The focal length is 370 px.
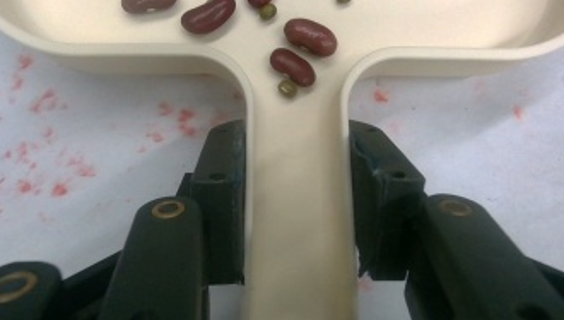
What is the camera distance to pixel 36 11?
103mm

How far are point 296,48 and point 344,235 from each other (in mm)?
54

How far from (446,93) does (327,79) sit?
43mm

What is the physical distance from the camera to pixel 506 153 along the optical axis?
0.121 m

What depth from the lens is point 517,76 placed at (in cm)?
12.4

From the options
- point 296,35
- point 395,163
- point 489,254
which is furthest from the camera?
point 296,35

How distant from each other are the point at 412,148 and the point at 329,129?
0.104 ft

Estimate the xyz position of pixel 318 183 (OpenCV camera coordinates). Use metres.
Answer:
(0.010, 0.007, 0.103)

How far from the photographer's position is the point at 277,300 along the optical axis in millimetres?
97

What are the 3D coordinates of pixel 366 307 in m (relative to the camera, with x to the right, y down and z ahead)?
(0.025, 0.044, 0.109)

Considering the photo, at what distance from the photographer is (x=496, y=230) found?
0.211ft

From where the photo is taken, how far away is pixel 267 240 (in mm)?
99

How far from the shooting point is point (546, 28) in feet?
0.357

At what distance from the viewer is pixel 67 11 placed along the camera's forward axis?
10.4 centimetres

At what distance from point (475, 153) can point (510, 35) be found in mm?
36

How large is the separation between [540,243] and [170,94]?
0.127m

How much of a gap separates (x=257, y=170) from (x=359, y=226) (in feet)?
0.107

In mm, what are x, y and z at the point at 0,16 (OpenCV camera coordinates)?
(-67, -34, 88)

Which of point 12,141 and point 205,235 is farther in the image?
point 12,141

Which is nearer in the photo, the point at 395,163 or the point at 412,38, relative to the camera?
the point at 395,163

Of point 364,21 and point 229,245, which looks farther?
point 364,21

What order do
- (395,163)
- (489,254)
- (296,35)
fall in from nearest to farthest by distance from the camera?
(489,254) → (395,163) → (296,35)

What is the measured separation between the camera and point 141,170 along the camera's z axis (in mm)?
113
